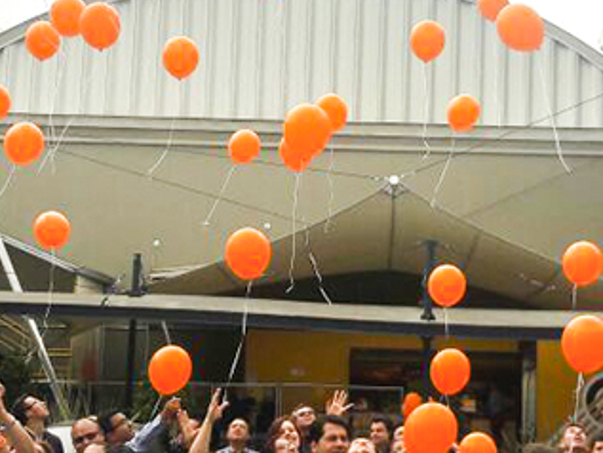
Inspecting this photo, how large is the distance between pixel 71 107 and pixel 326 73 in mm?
4775

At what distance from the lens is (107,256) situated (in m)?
23.0

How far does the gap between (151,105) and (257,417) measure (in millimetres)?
8191

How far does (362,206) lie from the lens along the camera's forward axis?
1743cm

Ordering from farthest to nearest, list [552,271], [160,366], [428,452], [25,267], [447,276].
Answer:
[25,267] → [552,271] → [447,276] → [160,366] → [428,452]

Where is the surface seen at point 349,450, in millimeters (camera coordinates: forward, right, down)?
(6462, 233, 1089)

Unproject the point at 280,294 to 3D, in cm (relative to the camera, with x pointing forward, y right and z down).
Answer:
(2143, -33, 109)

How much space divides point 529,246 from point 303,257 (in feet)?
17.5

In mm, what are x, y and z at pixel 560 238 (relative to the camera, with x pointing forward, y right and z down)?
(22996, 4523, 215)

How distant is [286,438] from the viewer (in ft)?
22.5

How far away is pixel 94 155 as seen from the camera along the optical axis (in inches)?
922

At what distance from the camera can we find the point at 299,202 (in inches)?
905

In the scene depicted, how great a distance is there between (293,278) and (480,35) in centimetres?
697

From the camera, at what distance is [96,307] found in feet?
48.9

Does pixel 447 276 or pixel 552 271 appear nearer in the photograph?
pixel 447 276

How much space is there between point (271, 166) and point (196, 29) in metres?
3.68

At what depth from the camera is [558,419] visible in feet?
65.3

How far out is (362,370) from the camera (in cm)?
2167

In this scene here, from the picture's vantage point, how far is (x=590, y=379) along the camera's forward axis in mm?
19377

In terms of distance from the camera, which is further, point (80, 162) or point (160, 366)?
point (80, 162)

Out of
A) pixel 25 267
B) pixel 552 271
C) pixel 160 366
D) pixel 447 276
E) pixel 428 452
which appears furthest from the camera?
pixel 25 267

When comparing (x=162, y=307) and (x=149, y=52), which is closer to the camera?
(x=162, y=307)

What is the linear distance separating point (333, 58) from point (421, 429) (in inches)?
754
